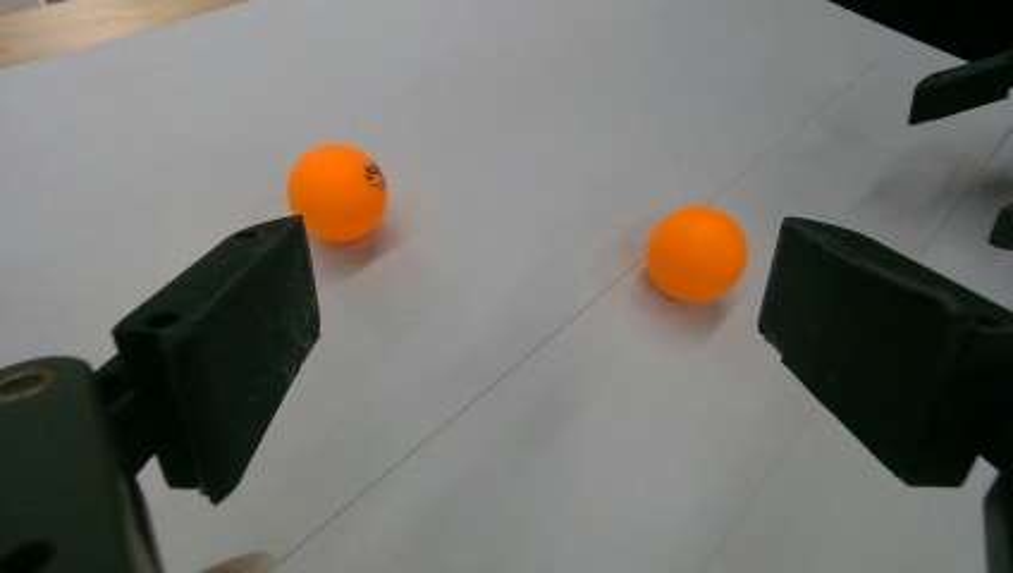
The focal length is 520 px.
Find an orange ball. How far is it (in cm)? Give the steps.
Position in the image: (698, 247)
Endpoints: (648, 254), (746, 254)
Size in the image = 746 - 648 = 98 px
True size: about 3.8 cm
Distance = focal length * true size / size in the image = 520 * 3.8 / 98 = 20.2 cm
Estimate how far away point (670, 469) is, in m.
0.18
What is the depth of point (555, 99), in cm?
30.5
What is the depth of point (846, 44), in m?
0.39
